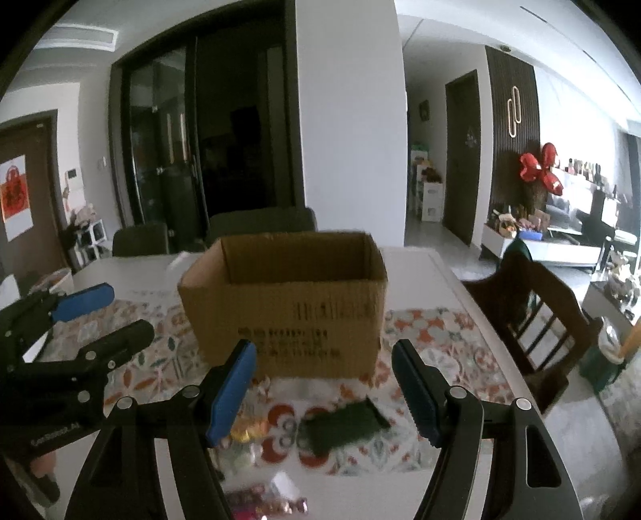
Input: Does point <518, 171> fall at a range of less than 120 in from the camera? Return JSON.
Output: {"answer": true}
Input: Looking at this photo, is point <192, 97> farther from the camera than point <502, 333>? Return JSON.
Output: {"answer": true}
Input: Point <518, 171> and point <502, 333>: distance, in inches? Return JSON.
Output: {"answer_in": 89.1}
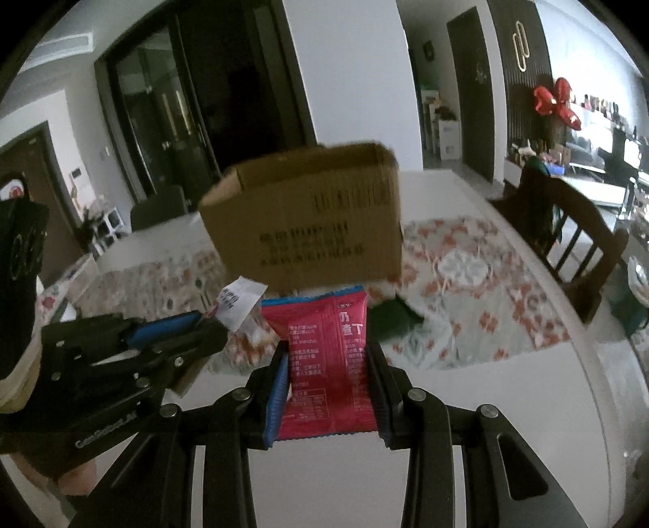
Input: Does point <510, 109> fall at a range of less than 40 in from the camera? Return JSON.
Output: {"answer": false}
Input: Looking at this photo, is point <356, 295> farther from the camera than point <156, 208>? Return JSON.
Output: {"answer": false}
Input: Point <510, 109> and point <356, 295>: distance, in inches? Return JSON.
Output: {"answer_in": 103.4}
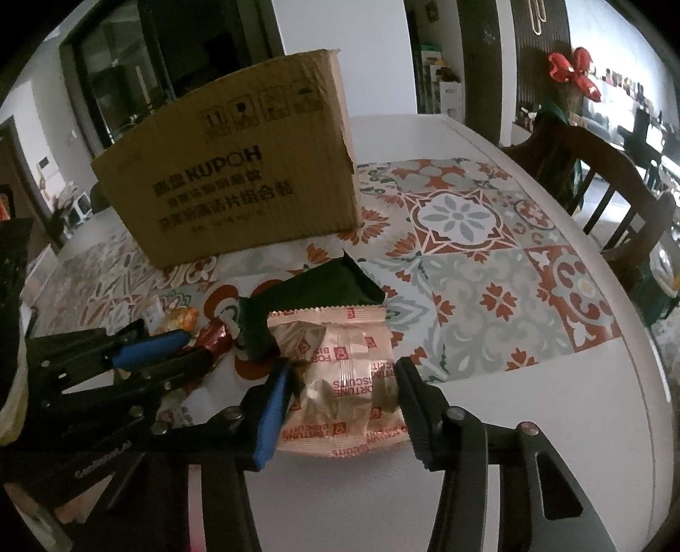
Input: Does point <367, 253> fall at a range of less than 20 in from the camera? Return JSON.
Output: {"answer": true}
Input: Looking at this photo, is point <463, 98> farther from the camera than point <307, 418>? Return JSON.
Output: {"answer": true}
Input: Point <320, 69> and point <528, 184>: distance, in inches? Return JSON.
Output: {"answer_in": 10.4}
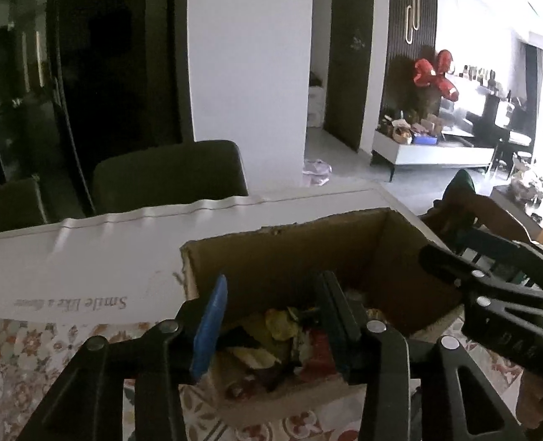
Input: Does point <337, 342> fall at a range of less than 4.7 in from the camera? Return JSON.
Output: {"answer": true}
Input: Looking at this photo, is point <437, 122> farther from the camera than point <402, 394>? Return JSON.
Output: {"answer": true}
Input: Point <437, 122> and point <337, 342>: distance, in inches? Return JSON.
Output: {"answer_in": 109.6}
